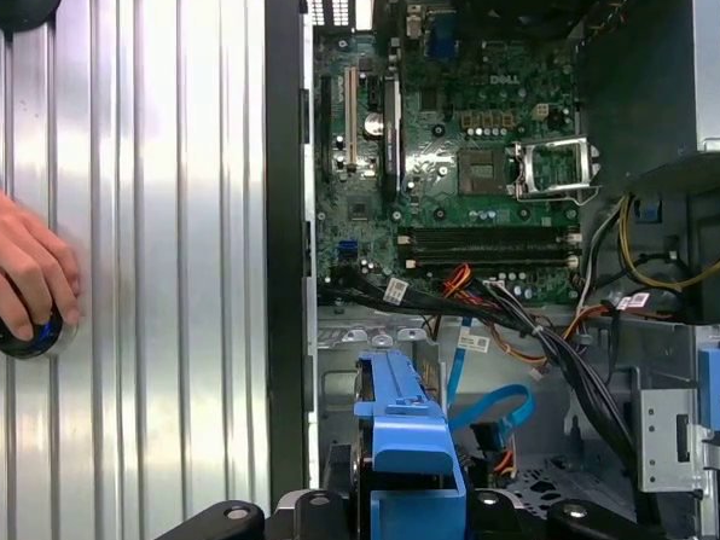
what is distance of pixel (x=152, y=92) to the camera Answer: About 45.6 cm
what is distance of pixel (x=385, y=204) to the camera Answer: About 42.9 cm
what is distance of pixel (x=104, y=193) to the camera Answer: About 45.1 cm
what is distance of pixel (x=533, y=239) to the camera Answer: About 42.0 cm
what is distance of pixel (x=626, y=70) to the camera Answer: About 36.7 cm
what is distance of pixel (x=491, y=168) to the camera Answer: About 43.1 cm
